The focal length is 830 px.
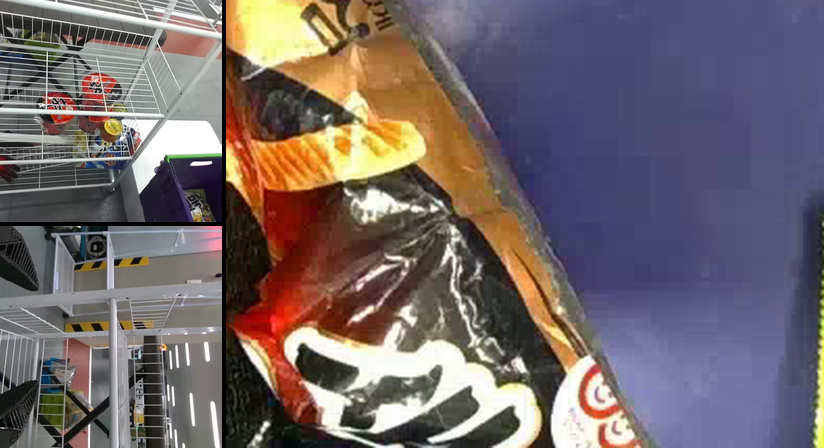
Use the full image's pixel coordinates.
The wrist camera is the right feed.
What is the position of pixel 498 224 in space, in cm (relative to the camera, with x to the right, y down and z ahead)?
(-0.4, 0.0, 12.9)

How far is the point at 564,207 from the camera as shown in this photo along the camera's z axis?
0.22m

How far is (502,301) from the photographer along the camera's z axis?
0.423ft

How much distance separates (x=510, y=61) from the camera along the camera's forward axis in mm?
219

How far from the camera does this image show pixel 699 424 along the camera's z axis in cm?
20.9

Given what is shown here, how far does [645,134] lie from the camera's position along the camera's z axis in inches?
8.20

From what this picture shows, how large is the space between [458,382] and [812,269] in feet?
0.34

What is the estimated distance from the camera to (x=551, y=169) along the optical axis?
21.8 centimetres

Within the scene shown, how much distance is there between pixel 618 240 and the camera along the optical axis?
213 mm

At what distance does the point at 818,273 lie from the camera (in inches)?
7.73

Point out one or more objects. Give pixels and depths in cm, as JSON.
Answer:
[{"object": "black-and-orange snack bag", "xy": [408, 272], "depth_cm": 13.2}]

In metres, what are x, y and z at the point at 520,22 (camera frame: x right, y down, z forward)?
(-0.001, -0.051, 0.217)
